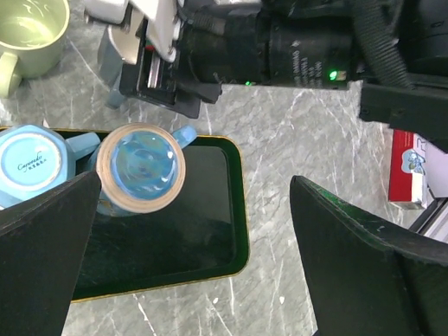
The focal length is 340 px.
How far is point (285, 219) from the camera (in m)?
0.512
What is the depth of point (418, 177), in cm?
61.5
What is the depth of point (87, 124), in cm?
41.0
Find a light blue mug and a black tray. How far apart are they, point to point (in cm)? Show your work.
Light blue mug: pixel (139, 164), depth: about 31.1 cm
Black tray: pixel (191, 242), depth: about 43.5 cm
Difference in the image plane: about 11.6 cm
Depth difference = 43.5 - 31.1 = 12.4 cm
Distance = sqrt(difference in the image plane^2 + depth difference^2) = sqrt(11.6^2 + 12.4^2) = 17.0 cm
